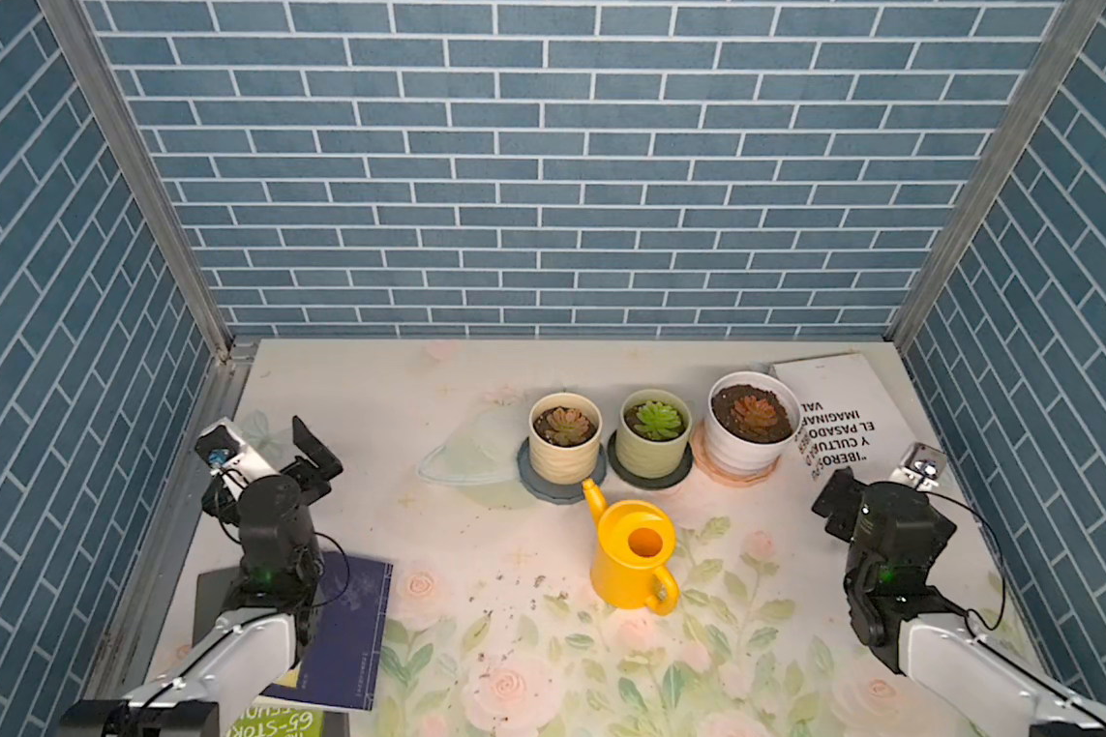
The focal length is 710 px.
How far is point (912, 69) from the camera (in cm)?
92.2
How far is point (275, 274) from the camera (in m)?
1.16
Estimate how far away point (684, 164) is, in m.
1.01
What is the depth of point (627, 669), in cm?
87.9
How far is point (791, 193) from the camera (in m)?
1.05
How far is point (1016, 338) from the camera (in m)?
0.99
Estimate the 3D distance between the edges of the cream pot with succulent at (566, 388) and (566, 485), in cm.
13.9
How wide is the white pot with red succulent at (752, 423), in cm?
15.9
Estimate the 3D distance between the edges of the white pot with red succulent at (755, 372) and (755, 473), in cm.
15.0
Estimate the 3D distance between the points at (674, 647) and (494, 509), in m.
0.31
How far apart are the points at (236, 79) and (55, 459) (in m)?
0.52
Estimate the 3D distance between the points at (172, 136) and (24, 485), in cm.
49.9
